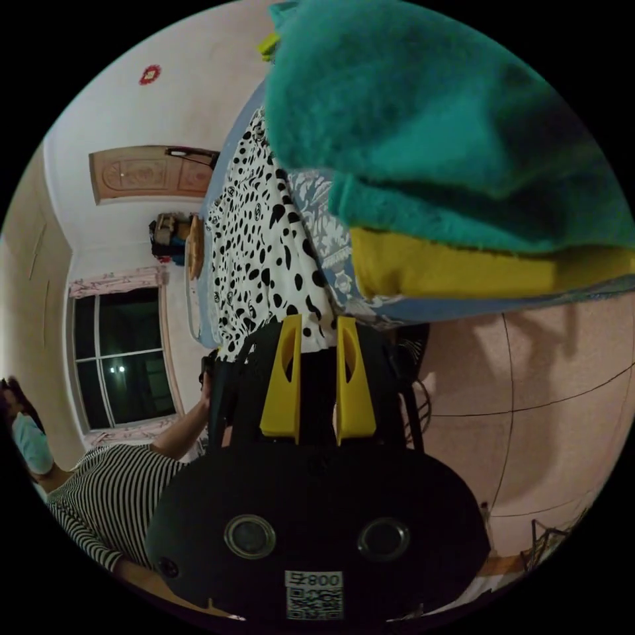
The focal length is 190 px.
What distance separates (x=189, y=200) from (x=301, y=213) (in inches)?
138.81

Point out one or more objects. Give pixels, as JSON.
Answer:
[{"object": "shirt", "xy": [257, 245]}]

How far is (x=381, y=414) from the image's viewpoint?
6.4 cm

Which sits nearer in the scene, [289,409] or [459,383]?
[289,409]

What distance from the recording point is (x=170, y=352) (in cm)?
267.6

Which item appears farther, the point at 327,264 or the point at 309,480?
the point at 327,264

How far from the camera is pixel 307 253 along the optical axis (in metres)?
0.227

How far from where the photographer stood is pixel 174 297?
285.0 cm

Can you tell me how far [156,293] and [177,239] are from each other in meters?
1.220

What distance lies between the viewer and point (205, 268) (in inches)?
38.77

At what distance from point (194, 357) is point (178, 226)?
2370 millimetres

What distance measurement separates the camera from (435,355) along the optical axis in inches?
22.80

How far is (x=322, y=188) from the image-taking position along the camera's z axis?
0.204m

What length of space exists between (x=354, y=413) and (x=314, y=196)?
10.15 inches

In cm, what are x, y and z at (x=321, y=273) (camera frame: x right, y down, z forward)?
(0.2, -6.2, 22.2)

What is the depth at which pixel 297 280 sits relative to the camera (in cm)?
24.5

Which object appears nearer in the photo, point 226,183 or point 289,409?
point 289,409

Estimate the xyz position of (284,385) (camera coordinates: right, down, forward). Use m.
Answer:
(-0.015, 0.025, 0.074)
